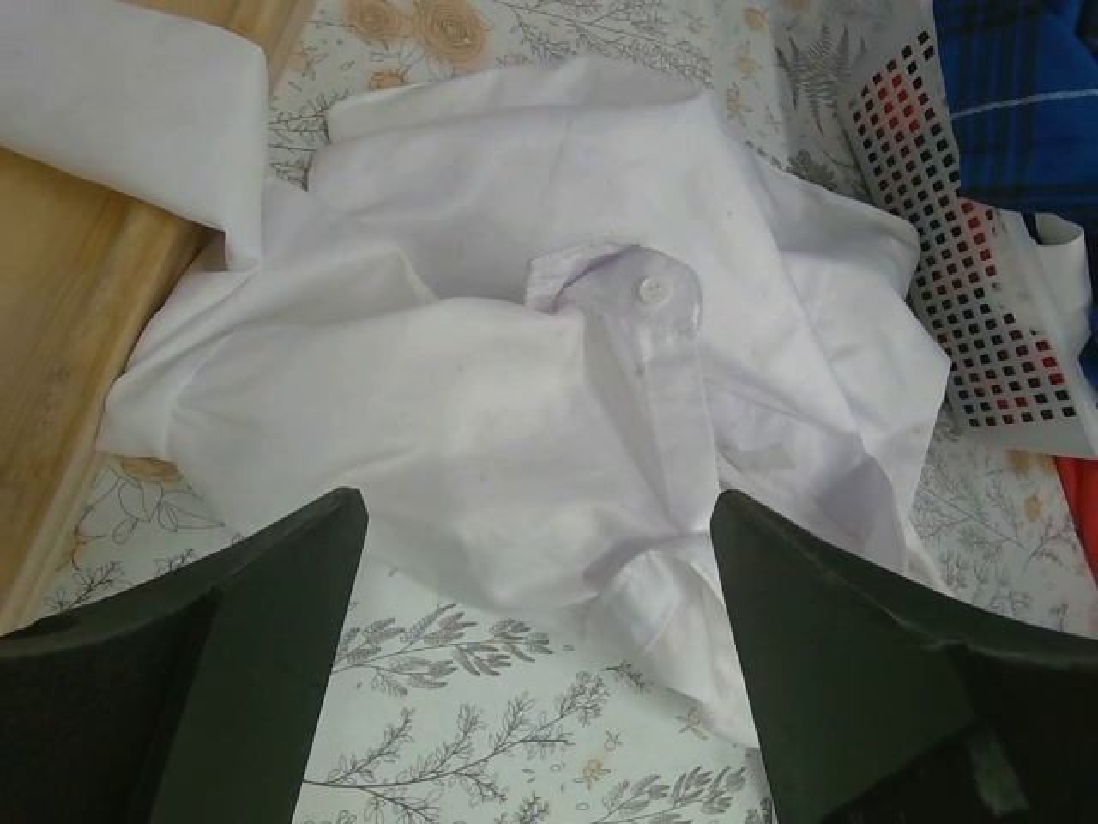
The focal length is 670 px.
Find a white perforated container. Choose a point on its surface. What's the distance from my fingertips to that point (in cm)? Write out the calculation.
Where the fingertips would meet: at (537, 505), depth ≈ 14.9 cm
White perforated container: at (1019, 393), depth ≈ 41.2 cm
Forward = object depth - fingertip depth = 41.2 - 14.9 = 26.3 cm
Right of the fingertips ≈ 29.6 cm
Down from the fingertips ≈ -3.6 cm
Distance = √(forward² + right² + down²) = √(26.3² + 29.6² + (-3.6)²) = 39.8 cm
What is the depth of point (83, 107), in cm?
23.1
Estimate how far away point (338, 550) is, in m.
0.134
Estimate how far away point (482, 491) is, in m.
0.253
